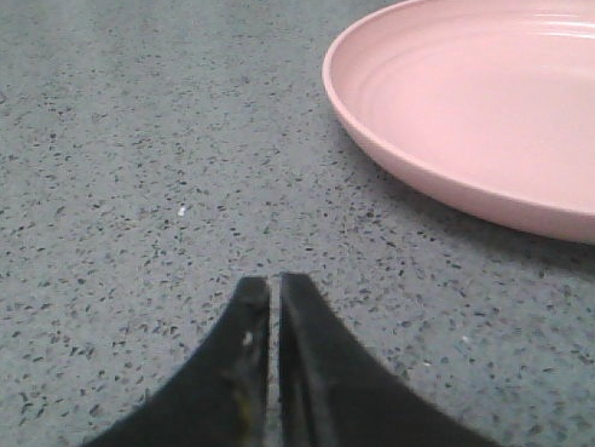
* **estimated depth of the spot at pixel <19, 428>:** 15.1 cm
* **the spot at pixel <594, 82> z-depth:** 28.0 cm
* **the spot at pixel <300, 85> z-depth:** 29.9 cm
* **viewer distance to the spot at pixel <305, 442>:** 7.1 cm
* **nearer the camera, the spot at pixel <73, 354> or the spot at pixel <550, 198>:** The spot at pixel <73, 354>
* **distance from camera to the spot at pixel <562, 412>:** 15.4 cm
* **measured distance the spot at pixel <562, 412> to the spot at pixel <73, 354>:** 12.8 cm
